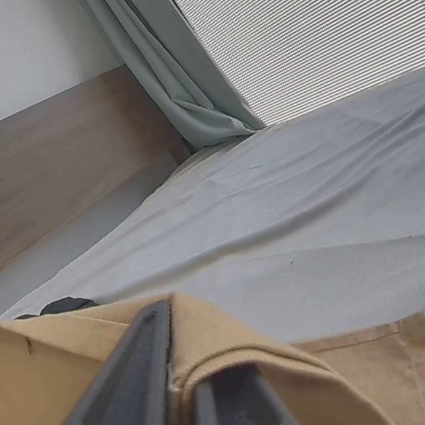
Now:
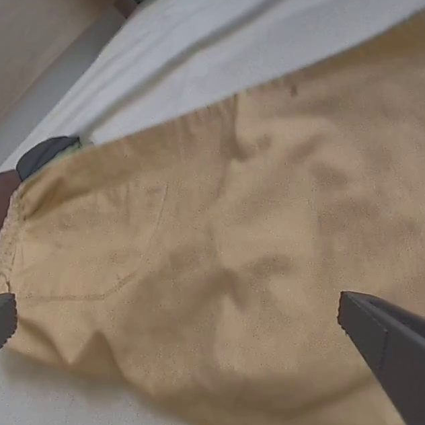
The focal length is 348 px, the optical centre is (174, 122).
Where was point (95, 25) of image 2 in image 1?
[147, 168]
